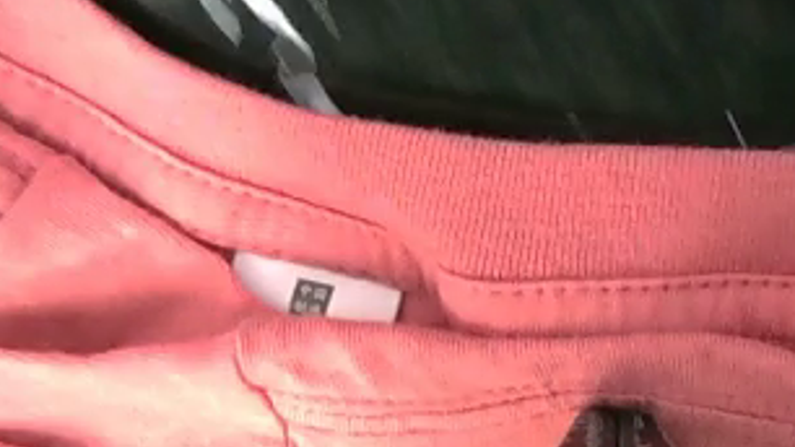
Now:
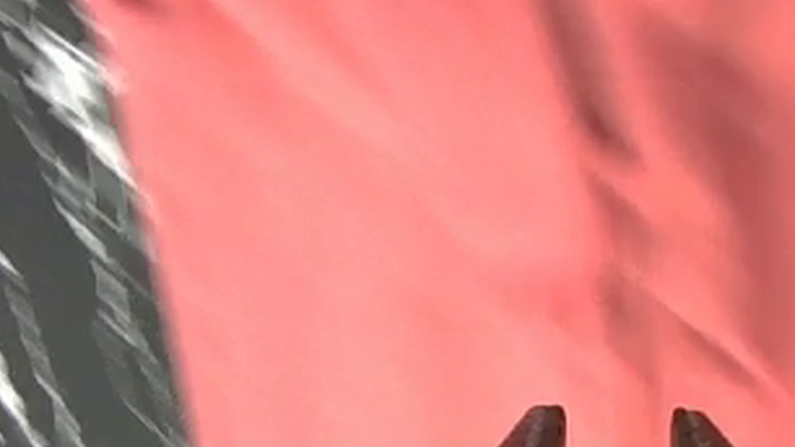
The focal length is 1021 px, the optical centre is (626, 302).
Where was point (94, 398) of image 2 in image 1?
out of view
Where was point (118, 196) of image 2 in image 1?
out of view
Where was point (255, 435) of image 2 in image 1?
out of view
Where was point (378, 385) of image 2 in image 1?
out of view
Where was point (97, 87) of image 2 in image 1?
out of view
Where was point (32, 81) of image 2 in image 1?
out of view
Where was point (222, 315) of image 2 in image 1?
out of view
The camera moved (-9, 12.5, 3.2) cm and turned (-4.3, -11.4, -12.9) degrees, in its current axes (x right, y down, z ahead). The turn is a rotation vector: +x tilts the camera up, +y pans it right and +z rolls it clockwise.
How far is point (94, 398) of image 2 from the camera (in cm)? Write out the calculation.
Match in image 1: out of view, so can't triangulate
Estimated depth ≈ 30.8 cm
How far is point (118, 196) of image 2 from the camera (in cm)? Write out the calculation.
Match in image 1: out of view, so can't triangulate
Estimated depth ≈ 27.4 cm
